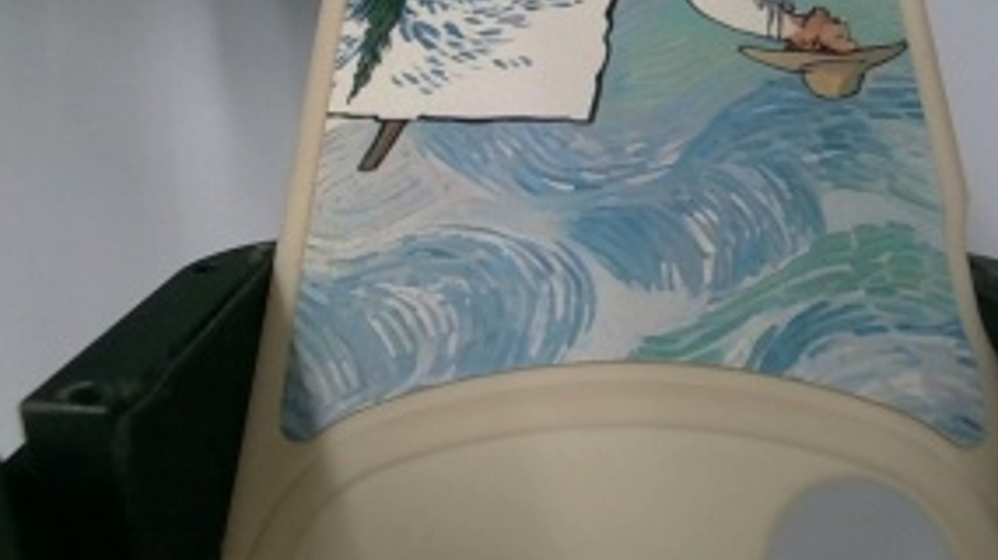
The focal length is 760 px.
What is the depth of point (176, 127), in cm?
23.3
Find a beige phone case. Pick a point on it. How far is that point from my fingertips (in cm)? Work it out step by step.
Where the fingertips would meet: at (591, 267), depth ~ 11.2 cm
Beige phone case: at (632, 411), depth ~ 6.9 cm
Ahead = object depth - fingertip depth = 6.9 - 11.2 = -4.3 cm
Right of the fingertips ~ 0.0 cm
Down from the fingertips ~ 1.1 cm
Total distance = sqrt(ahead**2 + right**2 + down**2) = sqrt((-4.3)**2 + 0.0**2 + 1.1**2) = 4.4 cm
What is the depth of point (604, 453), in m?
0.068
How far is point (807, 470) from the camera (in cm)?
6.7
